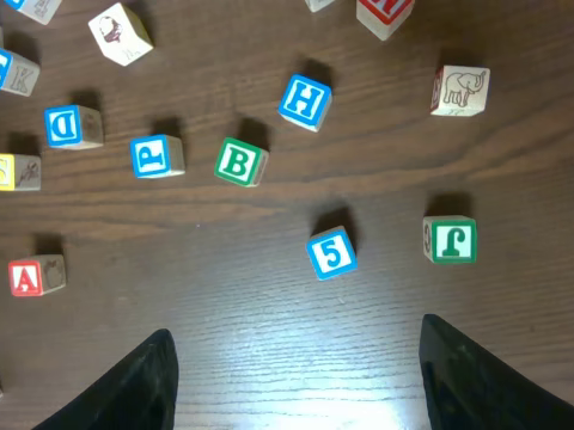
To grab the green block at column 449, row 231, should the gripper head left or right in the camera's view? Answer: right
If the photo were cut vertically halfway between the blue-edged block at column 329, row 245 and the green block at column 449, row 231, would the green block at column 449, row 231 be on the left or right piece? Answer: right
